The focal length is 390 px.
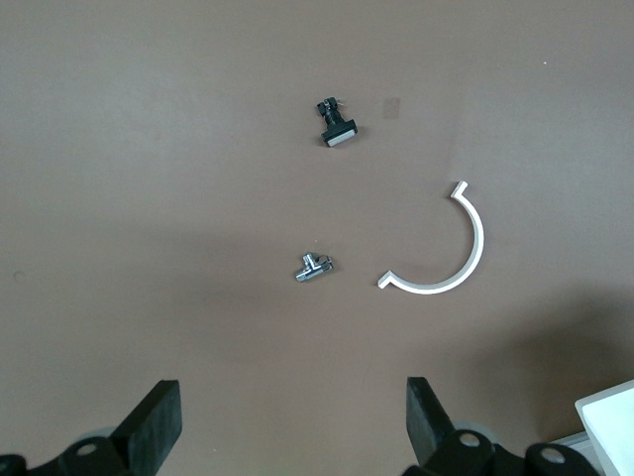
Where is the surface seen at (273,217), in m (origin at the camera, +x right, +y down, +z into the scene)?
(-0.071, -0.038, 0.593)

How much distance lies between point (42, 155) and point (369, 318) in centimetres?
59.2

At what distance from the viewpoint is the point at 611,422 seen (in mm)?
359

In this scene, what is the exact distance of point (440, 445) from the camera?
109 millimetres

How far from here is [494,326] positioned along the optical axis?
57.9 centimetres

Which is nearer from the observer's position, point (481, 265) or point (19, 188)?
point (481, 265)

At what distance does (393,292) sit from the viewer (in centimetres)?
58.9

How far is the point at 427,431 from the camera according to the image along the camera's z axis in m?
0.12

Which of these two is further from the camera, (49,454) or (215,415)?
(49,454)

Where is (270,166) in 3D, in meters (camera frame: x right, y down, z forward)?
(-0.075, -0.115, 0.582)

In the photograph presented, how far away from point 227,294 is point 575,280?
0.53 metres

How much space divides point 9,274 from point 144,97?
1.282 ft

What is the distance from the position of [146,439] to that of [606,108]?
648 millimetres

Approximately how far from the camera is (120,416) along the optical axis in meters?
0.67

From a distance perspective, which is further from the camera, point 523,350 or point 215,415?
point 215,415

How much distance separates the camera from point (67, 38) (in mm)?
590

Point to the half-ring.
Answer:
(477, 239)

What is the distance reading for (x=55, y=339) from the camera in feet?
2.19
